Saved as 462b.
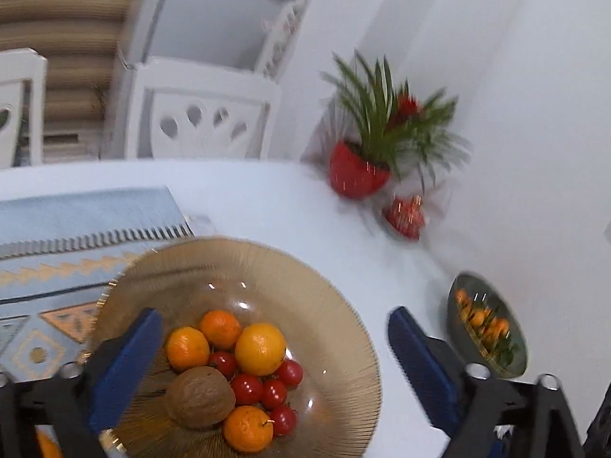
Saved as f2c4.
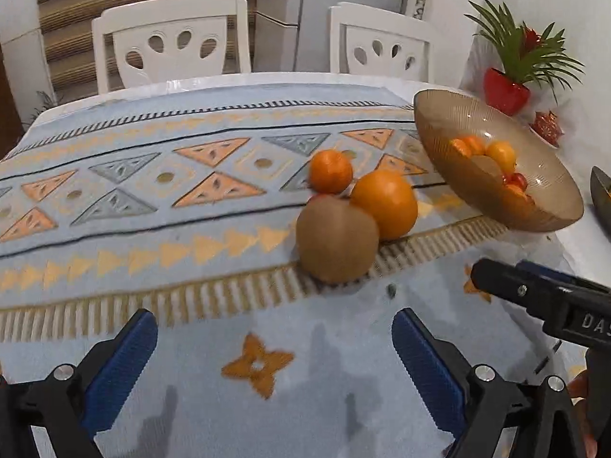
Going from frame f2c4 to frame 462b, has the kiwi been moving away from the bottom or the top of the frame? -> the top
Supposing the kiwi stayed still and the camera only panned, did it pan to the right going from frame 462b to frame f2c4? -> no
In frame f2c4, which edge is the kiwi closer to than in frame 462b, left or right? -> right
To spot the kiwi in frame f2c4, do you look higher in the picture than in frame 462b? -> yes
